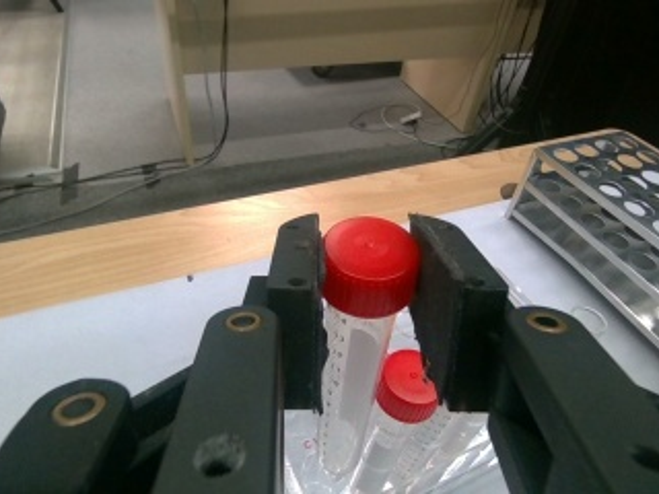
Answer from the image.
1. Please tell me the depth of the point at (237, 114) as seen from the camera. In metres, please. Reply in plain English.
The distance between the lens and the point at (237, 114) is 1.94 m.
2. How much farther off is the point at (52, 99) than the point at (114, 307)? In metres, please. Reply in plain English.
With the point at (114, 307) set to zero depth, the point at (52, 99) sits at 1.58 m.
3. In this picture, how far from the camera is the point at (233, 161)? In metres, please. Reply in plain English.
The z-distance from the camera to the point at (233, 161) is 1.66 m.
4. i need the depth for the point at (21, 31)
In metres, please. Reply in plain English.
Looking through the camera, the point at (21, 31) is about 2.41 m away.
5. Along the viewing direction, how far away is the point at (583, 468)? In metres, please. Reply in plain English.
As far as I can tell, the point at (583, 468) is 0.05 m from the camera.
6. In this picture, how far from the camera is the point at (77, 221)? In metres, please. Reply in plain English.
The point at (77, 221) has a depth from the camera of 1.35 m.
